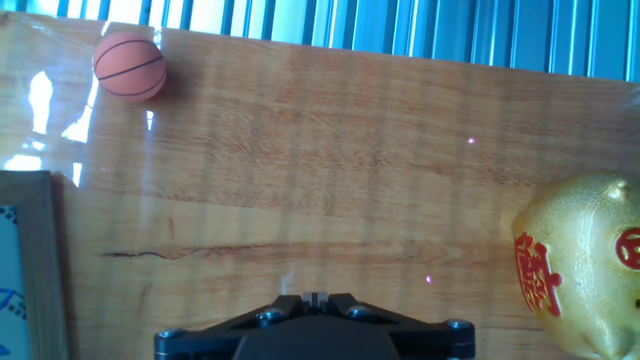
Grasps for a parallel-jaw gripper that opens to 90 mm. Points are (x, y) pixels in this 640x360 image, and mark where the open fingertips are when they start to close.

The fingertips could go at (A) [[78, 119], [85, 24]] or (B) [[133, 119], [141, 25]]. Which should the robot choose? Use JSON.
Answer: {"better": "B", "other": "misses"}

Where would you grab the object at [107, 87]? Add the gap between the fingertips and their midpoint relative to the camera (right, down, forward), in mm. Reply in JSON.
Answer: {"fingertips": [[107, 105], [164, 38]], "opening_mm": 79, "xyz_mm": [-168, -94, 409]}

